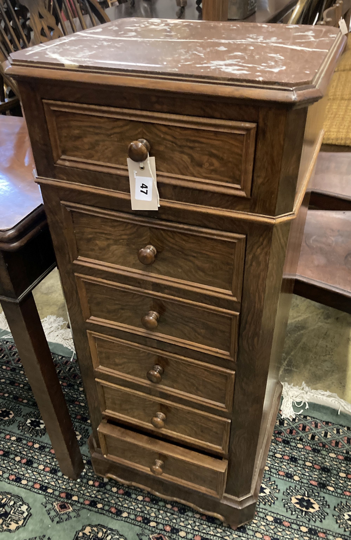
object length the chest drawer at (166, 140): 0.29 m
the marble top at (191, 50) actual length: 0.47 m
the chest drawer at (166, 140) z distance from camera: 0.85 m
